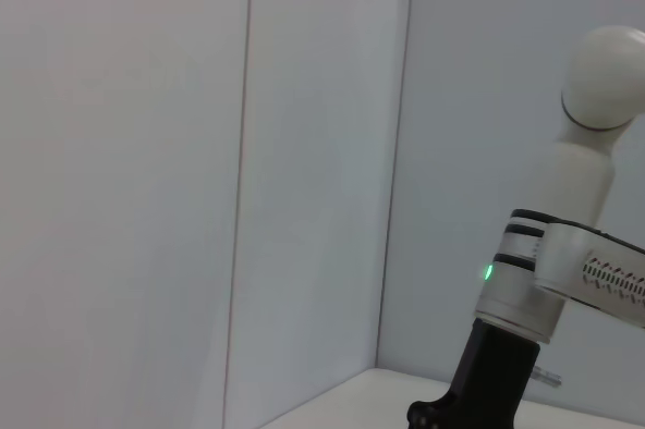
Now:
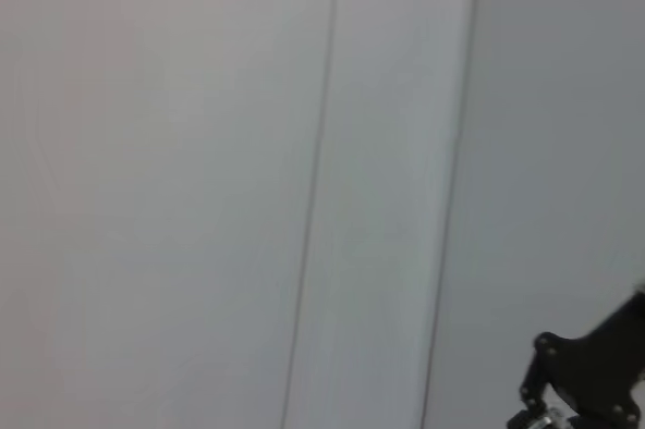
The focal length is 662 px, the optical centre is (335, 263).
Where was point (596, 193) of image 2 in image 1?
[556, 47]
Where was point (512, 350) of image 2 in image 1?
[470, 219]
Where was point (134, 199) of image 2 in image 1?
[31, 34]
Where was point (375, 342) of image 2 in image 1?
[328, 215]
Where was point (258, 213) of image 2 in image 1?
[185, 63]
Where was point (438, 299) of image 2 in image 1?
[395, 173]
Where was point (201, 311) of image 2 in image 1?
[126, 170]
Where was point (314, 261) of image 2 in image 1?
[255, 123]
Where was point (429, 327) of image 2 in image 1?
[386, 202]
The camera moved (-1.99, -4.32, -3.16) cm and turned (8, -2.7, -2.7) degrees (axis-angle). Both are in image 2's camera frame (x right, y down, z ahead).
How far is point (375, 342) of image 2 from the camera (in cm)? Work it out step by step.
Match in image 1: (328, 215)
Lens distortion: small
Without the rotation = (328, 215) rotated by (-8, 2.7, 2.7) degrees = (359, 308)
Parallax in y = 308 - 342 = -34 px
Pixels from centre = 308 - 263 = 45 px
Depth = (focal length * move down - pixels from centre * move ahead) / parallax = (662 * (-4.32) - 45 * (-3.16)) / (-34) = (-2859.84 - (-142.2)) / (-34) = -2717.64 / (-34) = 79.9 cm
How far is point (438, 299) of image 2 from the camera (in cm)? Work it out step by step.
Match in image 1: (395, 173)
Lens distortion: small
Without the rotation = (395, 173) rotated by (-8, 2.7, 2.7) degrees = (428, 269)
Parallax in y = 269 - 299 = -30 px
Pixels from centre = 269 - 263 = 6 px
Depth = (focal length * move down - pixels from centre * move ahead) / parallax = (662 * (-4.32) - 6 * (-3.16)) / (-30) = (-2859.84 - (-18.96)) / (-30) = -2840.88 / (-30) = 94.7 cm
